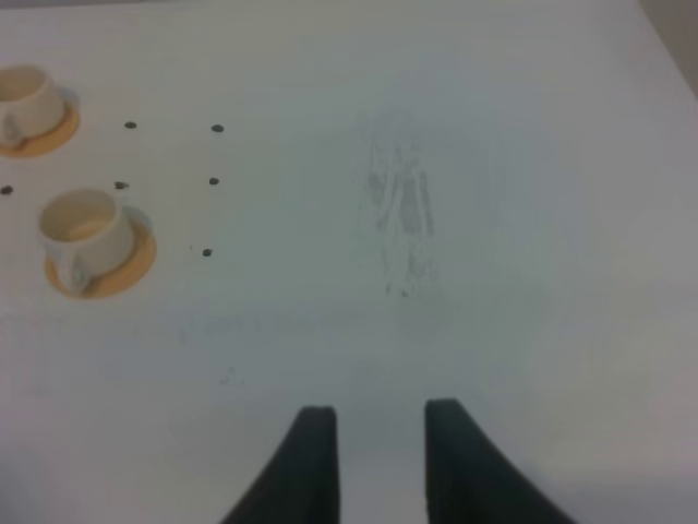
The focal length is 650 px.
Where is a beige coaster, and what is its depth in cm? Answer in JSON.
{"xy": [117, 281], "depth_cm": 44.4}
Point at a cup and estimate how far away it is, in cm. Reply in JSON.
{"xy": [85, 231], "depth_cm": 45.9}
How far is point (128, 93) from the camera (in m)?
0.583
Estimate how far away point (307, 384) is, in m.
0.395
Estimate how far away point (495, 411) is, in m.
0.381
